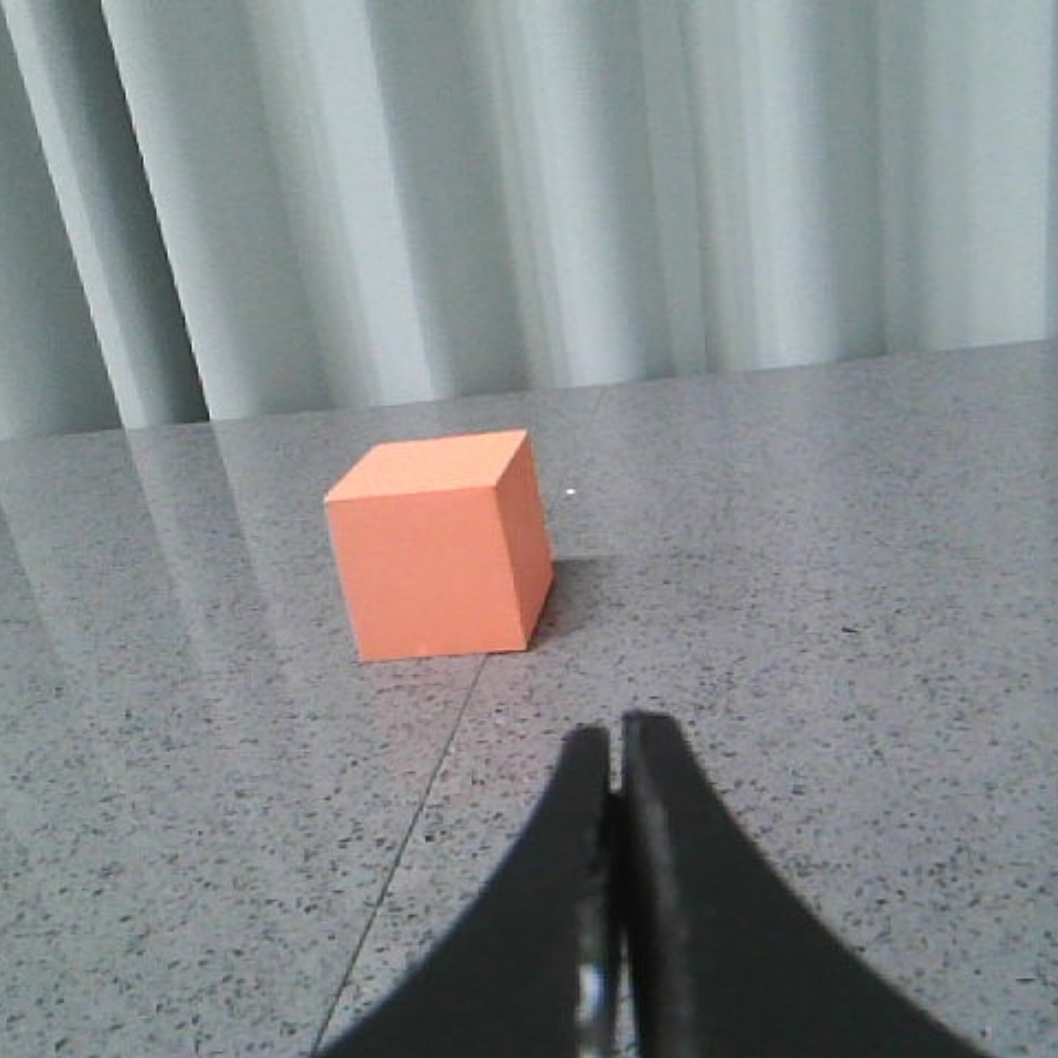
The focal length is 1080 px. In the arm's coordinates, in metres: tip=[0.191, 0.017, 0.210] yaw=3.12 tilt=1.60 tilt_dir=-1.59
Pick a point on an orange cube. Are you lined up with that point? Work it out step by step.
Orange cube: pixel (437, 523)
Going straight down, the gripper lands: below the picture
Offset right in the picture ≈ -0.067 m
Offset up in the picture ≈ 0.239 m
Picture right, in the arm's axes = (cos(yaw), sin(yaw)) = (cos(3.12), sin(3.12)) = (-1.000, 0.022)
Picture up, in the arm's axes = (-sin(yaw), cos(yaw)) = (-0.022, -1.000)
Move = offset right · picture right + offset up · picture up = -0.067 · (-1.000, 0.022) + 0.239 · (-0.022, -1.000) = (0.062, -0.240) m
Goal = tip + move = (0.191, 0.017) + (0.062, -0.240) = (0.253, -0.223) m
Length of the move = √(0.062² + (-0.240)²) = 0.248 m
Lined up (within 0.02 m)? 0.248 ≥ 0.02, so no
